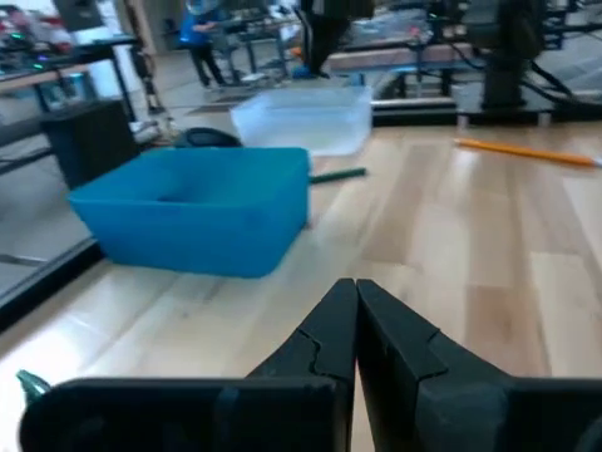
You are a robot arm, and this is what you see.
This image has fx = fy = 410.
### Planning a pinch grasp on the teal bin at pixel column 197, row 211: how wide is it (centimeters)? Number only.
19.8

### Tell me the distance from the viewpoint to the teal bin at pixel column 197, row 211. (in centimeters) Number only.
30.1

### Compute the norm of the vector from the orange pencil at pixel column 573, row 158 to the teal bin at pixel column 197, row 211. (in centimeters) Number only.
39.5

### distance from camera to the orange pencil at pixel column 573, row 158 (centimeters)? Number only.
43.8

